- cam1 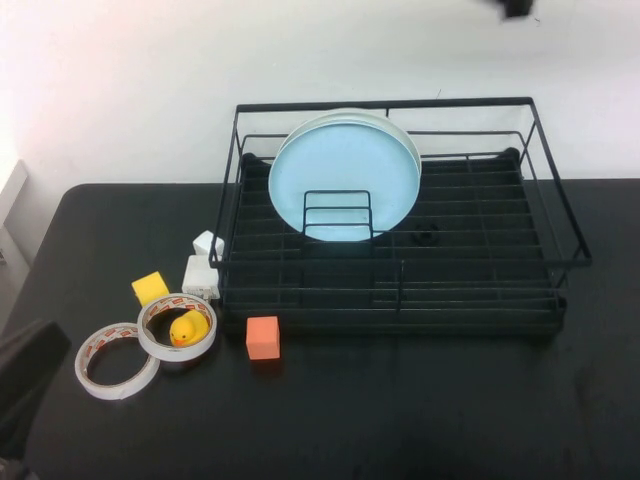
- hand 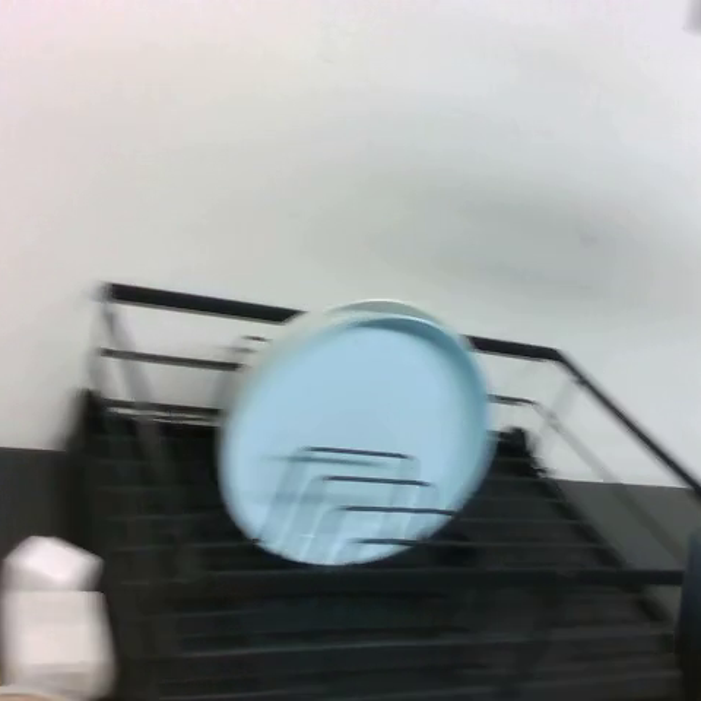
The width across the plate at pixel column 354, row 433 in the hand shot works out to eight inches.
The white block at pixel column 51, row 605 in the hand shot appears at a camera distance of nineteen inches.
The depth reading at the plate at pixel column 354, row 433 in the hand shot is twenty-five inches.
